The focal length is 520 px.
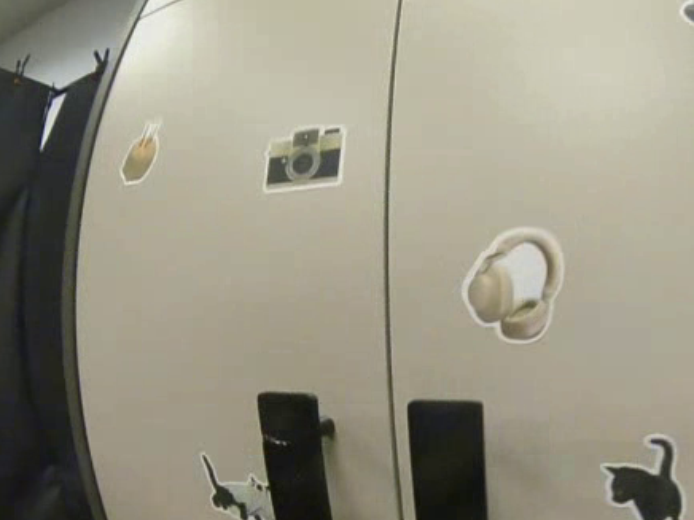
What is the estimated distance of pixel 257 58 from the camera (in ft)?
1.04

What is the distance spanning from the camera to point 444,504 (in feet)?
0.59

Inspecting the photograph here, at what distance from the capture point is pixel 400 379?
0.779 ft

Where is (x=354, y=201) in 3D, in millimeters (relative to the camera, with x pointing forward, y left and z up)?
(264, -3, 34)

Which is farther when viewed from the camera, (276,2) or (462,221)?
(276,2)

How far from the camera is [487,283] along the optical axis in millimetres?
224

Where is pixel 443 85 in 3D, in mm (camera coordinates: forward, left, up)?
(252, -45, 106)

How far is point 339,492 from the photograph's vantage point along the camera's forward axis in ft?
0.81

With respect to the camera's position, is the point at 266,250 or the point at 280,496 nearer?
the point at 280,496

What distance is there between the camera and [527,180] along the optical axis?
224 millimetres

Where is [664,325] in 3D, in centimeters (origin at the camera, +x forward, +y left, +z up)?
(18.6, -13.5, -3.0)

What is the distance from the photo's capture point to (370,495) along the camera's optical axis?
0.788 ft

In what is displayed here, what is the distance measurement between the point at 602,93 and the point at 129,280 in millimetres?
307

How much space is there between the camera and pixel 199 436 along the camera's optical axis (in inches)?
11.38

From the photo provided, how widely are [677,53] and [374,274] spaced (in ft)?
0.67

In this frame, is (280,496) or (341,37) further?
(341,37)

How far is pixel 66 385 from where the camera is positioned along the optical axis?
34.9 cm

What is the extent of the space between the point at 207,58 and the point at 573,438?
0.36 metres

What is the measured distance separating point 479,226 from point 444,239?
0.71 inches

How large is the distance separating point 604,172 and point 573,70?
0.07 meters

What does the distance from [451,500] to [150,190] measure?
0.29m
